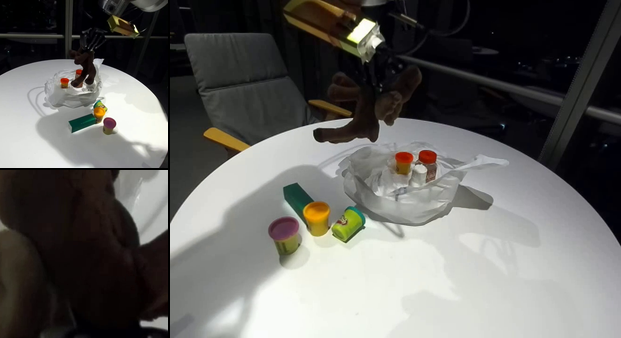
If you measured straight from pixel (45, 305) to pixel (158, 213) with a ruler, what would you get? I get 364 mm.
Compute the depth of pixel (158, 213) in camera coordinates. Around 495 mm.
distance from pixel (51, 221) to the reindeer toy at (74, 207)? The distance is about 10 mm.
Give the 3D distance separating pixel (93, 290) and pixel (32, 176). It's about 49 mm.
Please tell me the depth of the reindeer toy at (74, 207) as seen from the camera. Its depth is about 152 mm.
How much distance separates the camera from pixel (42, 227)? Estimated at 156 mm.
If you stretched a string from pixel (60, 180) straight to pixel (42, 227), how long would it be? Best guess: 19 mm.
